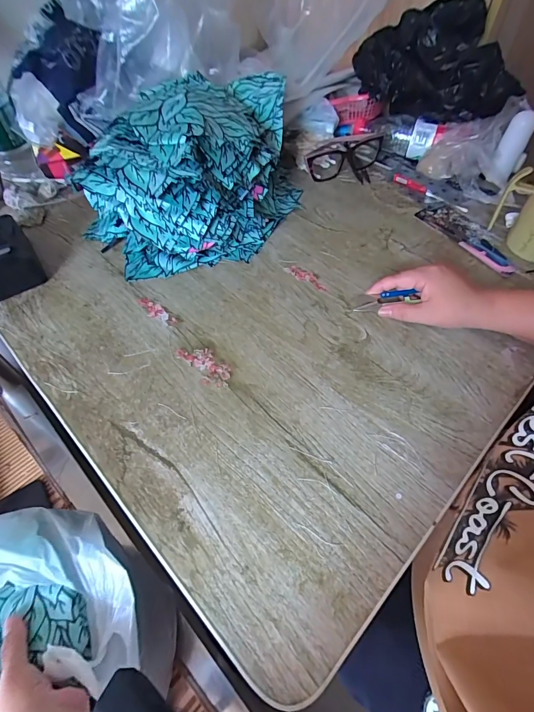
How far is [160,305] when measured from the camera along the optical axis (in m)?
0.444

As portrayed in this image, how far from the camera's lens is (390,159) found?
2.070 ft

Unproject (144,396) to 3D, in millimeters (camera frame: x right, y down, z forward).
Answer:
(-127, 42, 374)

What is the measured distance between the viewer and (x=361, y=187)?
1.968 feet

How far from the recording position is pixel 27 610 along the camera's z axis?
361 millimetres

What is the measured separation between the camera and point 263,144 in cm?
48.6

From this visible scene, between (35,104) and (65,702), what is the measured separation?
70.5 cm

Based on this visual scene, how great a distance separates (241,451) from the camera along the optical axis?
0.340 meters

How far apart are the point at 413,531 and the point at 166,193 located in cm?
43.9

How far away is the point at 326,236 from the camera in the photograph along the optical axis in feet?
1.694

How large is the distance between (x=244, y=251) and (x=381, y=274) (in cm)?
18.8

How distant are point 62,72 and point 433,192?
0.576 meters

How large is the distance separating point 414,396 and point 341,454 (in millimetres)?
102

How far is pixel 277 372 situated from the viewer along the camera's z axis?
390 millimetres

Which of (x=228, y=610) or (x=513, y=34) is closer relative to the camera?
(x=228, y=610)

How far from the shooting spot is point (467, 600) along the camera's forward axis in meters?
0.189

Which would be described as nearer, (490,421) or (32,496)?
(490,421)

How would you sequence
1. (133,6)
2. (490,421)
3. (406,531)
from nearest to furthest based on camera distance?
(406,531) < (490,421) < (133,6)

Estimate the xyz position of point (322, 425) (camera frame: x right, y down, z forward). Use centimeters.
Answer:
(5.5, 6.8, 35.4)

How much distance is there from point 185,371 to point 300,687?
0.913 feet

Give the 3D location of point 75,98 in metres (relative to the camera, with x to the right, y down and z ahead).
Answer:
(-0.278, -0.373, 0.521)

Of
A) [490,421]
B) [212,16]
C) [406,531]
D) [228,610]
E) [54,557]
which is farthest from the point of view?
[212,16]
